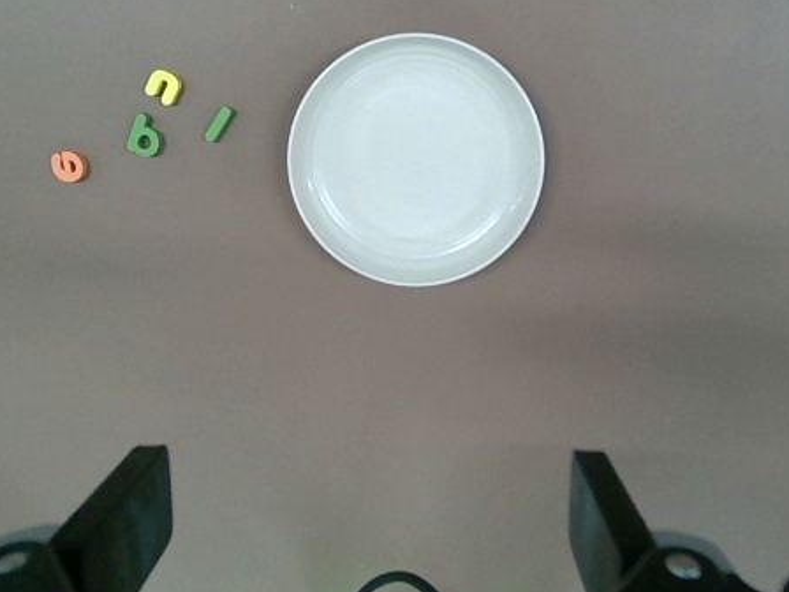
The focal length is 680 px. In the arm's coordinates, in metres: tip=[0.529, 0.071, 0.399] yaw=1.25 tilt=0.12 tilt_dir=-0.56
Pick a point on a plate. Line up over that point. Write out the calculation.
Plate: at (414, 143)
Spot straight below the gripper: (416, 179)
Offset right in the picture ≈ -0.001 m
Offset up in the picture ≈ 0.029 m
Picture right, in the arm's axes = (cos(yaw), sin(yaw)) = (cos(1.25), sin(1.25)) = (0.315, 0.949)
Picture up, in the arm's axes = (-sin(yaw), cos(yaw)) = (-0.949, 0.315)
Move = offset right · picture right + offset up · picture up = -0.001 · (0.315, 0.949) + 0.029 · (-0.949, 0.315) = (-0.028, 0.008) m
Goal = tip + move = (0.529, 0.071) + (-0.028, 0.008) = (0.501, 0.079) m
Distance to move = √((-0.028)² + 0.008²) = 0.029 m
Lined up before moving (within 0.02 m)? 0.029 ≥ 0.02, so no
